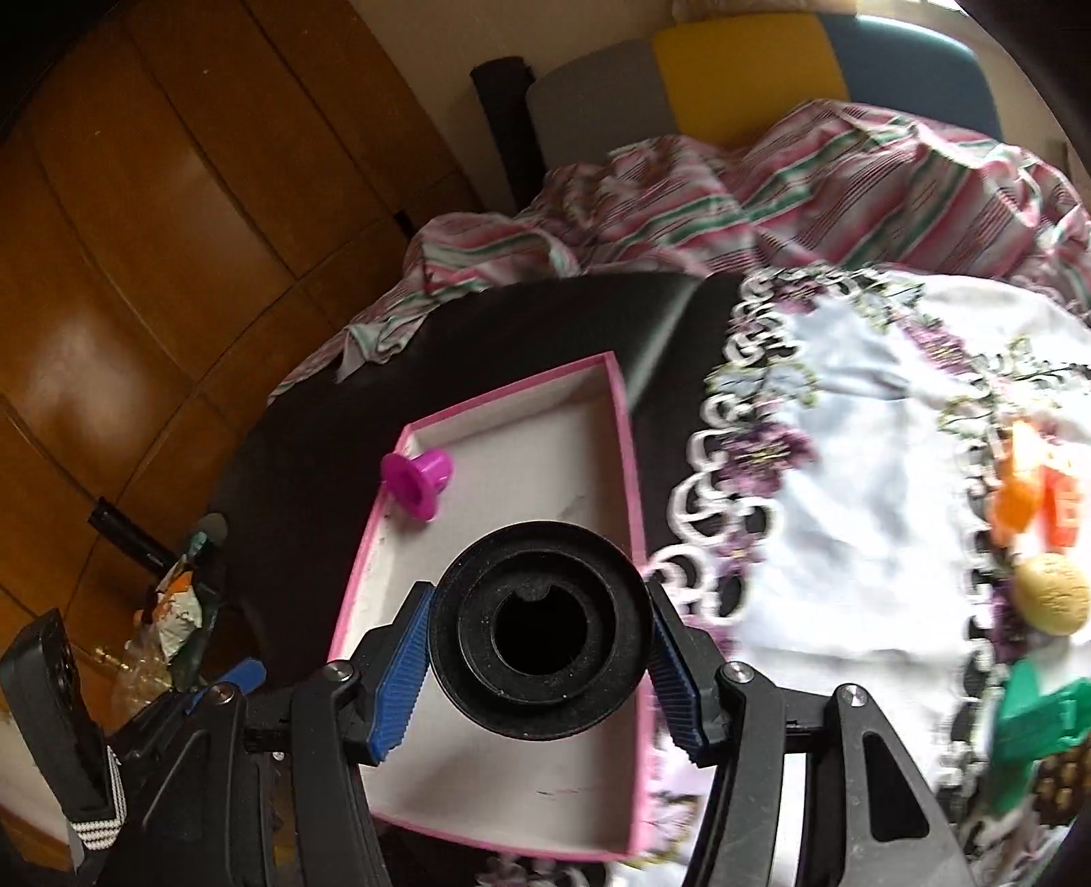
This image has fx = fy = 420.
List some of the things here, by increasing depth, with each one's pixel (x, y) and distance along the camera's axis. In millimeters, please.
1. magenta plastic suction cup: [416, 484]; 296 mm
2. pink white box: [556, 443]; 300 mm

